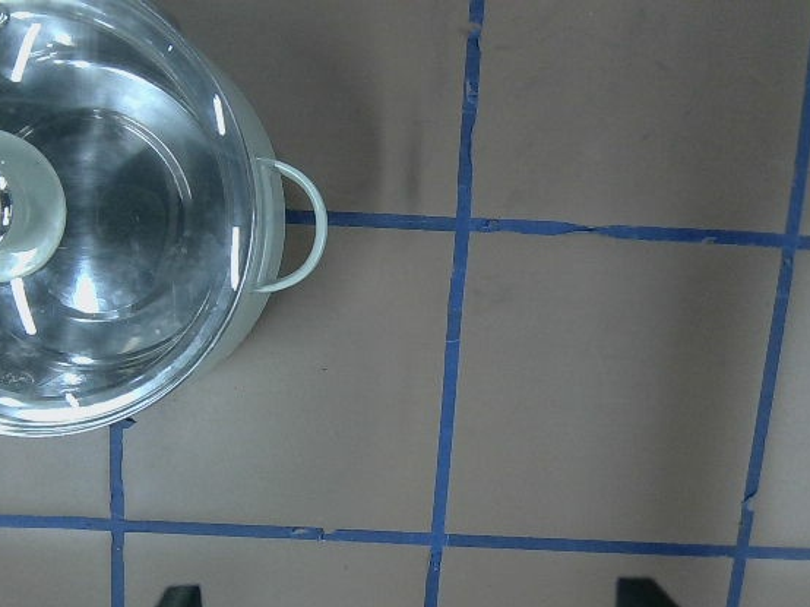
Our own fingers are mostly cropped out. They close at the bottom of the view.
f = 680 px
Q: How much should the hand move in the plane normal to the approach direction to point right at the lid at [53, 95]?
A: left by 17.7 centimetres, then up by 17.8 centimetres
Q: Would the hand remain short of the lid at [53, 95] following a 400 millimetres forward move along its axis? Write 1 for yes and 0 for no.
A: 0
